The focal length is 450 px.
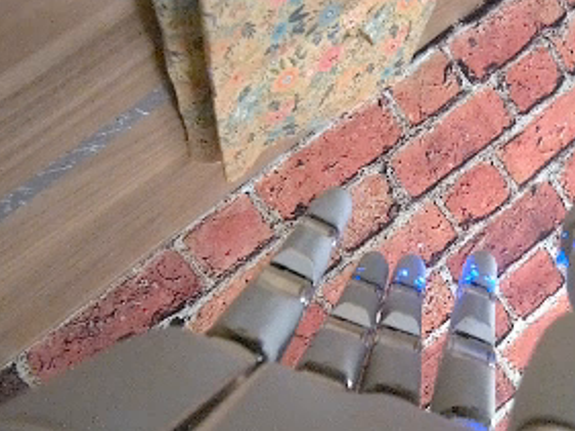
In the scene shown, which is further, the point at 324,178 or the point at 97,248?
the point at 324,178

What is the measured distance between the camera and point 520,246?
0.545 metres

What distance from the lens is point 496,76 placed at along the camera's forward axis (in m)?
0.576

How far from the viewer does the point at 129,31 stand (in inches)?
10.44

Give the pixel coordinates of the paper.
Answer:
(316,17)

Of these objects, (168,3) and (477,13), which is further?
(477,13)

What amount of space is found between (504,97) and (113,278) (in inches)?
19.85

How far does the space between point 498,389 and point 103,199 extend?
0.465 meters

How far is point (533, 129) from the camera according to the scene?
563 millimetres

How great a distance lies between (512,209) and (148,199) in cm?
41.3

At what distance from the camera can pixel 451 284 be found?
0.546 m

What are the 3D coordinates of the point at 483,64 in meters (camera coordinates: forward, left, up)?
(0.578, -0.254, 0.186)

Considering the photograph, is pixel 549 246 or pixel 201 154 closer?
pixel 201 154

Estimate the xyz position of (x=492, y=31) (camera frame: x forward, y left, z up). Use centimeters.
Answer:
(58.3, -26.6, 22.7)

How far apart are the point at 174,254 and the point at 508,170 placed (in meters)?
0.417

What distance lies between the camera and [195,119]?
1.197ft

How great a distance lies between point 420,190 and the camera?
0.563m

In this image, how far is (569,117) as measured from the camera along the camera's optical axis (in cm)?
56.1
